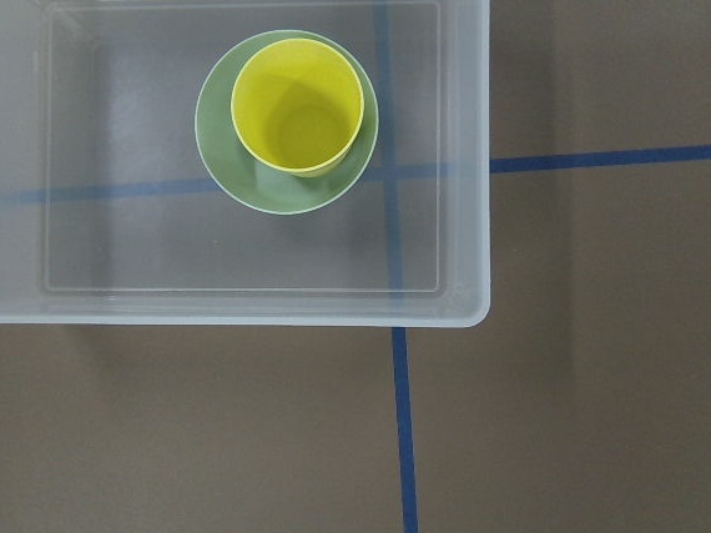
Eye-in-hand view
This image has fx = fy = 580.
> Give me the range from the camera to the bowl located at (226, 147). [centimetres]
About 38.0 cm.
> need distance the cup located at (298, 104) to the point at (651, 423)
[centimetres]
About 33.2 cm.
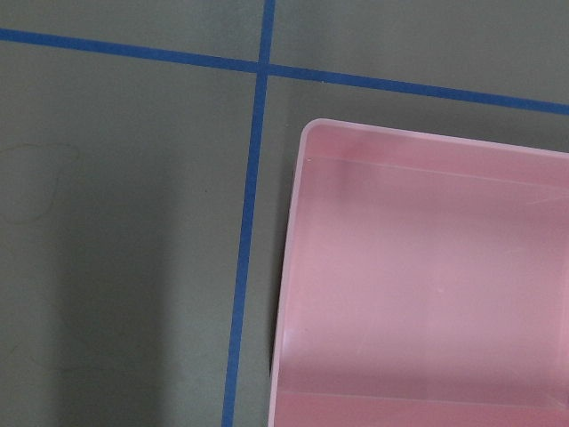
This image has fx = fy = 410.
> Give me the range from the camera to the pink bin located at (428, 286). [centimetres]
About 39.6 cm.
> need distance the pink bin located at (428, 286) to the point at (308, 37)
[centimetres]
About 26.1 cm.
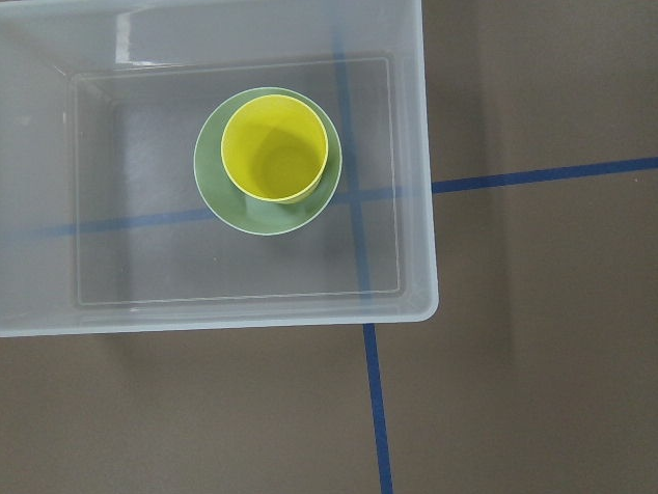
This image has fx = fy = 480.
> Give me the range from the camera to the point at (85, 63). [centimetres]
About 42.7 cm.
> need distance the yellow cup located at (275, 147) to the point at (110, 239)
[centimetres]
About 17.0 cm.
